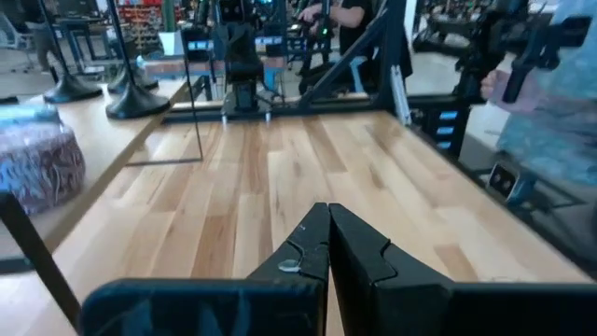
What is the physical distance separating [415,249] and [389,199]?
0.108 m

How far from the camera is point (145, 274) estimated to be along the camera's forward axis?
325mm

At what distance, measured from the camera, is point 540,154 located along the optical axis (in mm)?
2099

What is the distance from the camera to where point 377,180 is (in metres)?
0.494

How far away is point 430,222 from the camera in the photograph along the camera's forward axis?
15.46 inches

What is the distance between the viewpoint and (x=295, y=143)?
64.8 centimetres

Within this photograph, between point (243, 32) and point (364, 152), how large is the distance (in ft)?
1.036

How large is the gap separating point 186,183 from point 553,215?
20.44 inches

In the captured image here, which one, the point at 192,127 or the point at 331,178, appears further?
the point at 192,127

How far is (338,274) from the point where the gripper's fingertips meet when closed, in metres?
0.023

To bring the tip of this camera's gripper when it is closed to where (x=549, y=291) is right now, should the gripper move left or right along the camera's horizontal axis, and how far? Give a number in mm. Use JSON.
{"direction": "right", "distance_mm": 19}

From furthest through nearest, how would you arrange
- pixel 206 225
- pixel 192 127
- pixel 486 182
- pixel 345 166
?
pixel 192 127 > pixel 345 166 > pixel 486 182 > pixel 206 225

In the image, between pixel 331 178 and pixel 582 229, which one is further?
pixel 331 178

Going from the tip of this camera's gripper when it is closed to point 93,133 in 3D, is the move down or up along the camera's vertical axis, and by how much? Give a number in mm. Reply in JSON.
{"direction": "up", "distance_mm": 55}

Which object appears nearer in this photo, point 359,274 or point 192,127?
point 359,274

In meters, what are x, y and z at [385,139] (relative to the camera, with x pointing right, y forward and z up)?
(0.183, 0.652, 0.067)

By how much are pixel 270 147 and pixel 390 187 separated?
0.880 ft

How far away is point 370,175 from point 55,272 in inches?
17.14

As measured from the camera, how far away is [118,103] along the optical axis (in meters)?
0.344

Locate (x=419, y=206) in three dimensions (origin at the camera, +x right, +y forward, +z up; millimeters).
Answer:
(167, 426, -51)

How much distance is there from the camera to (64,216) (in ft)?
0.589

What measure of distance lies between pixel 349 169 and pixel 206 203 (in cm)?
24.6

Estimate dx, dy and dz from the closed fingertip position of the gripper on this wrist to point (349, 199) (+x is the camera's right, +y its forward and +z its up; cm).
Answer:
(6.2, 33.8, -2.3)

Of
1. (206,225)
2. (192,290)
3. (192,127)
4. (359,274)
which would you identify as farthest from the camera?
(192,127)

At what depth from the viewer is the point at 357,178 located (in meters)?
0.502

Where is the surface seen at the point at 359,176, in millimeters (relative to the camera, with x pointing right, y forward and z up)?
(99, 508, -10)

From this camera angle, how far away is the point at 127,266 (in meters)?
0.335
